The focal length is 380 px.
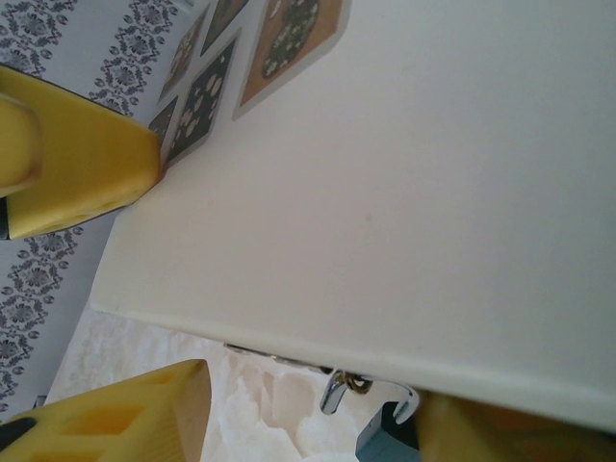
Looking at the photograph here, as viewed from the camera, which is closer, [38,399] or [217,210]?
[217,210]

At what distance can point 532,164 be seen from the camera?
0.036 m

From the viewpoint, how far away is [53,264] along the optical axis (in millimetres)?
606

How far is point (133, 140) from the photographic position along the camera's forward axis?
4.58 inches

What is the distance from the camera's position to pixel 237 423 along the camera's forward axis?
188 mm

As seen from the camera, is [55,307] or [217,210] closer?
[217,210]

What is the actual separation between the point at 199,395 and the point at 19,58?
688 mm

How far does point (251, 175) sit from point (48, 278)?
0.676m

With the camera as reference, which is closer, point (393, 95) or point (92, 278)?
point (393, 95)

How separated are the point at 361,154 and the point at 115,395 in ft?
0.211

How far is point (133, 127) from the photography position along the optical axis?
11.8 cm

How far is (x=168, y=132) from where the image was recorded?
13.4 centimetres

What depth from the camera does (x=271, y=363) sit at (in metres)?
0.183

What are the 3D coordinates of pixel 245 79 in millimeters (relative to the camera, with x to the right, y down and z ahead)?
(-15, -37, 90)

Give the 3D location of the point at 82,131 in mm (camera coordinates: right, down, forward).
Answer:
(-70, -32, 116)

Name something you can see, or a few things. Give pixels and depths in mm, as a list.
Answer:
- padlock (385, 443): 91 mm
- desk (260, 404): 179 mm

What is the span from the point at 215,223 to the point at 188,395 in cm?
3.6

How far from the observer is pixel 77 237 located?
0.621 m
